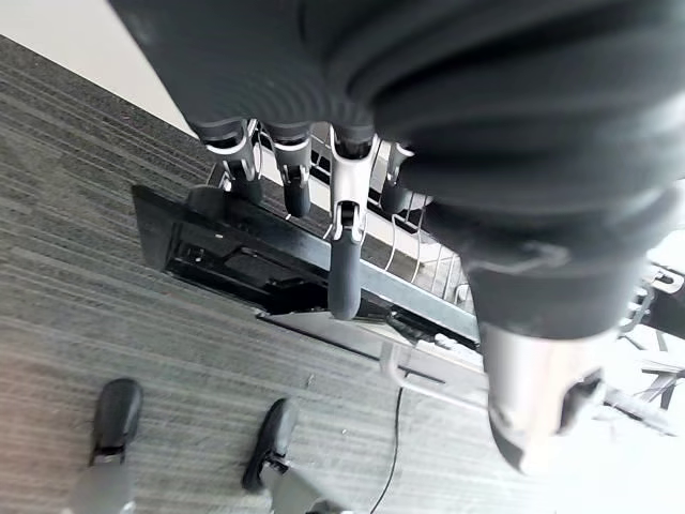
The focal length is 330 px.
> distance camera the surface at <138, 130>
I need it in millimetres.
628 millimetres
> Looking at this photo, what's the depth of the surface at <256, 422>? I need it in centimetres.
70.3 centimetres
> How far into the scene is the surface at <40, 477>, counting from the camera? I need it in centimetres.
52.1 centimetres
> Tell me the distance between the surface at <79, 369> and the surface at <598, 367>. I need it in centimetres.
71.8 centimetres
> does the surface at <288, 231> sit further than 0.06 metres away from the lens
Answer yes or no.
yes
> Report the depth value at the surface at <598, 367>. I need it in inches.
2.8 inches
